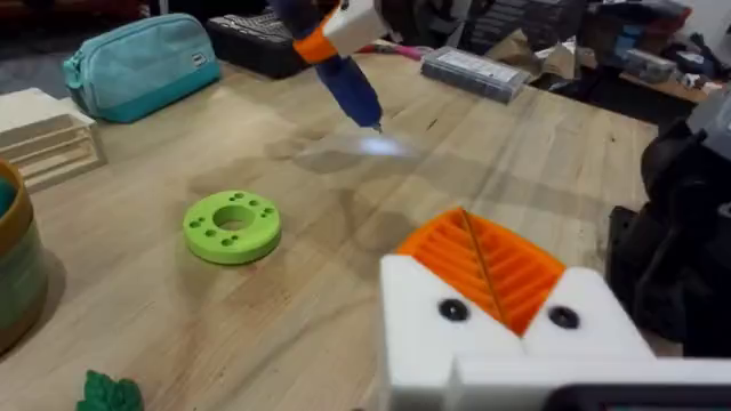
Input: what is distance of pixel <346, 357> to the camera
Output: 31.5 cm.
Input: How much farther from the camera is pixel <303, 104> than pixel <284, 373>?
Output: 35.3 cm.
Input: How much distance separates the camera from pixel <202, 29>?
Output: 64.6 cm.
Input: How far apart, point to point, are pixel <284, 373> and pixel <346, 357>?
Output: 4.7 cm.
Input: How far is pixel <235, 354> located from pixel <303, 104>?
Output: 44.0 cm.
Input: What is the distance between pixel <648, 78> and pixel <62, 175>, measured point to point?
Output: 174.3 cm.
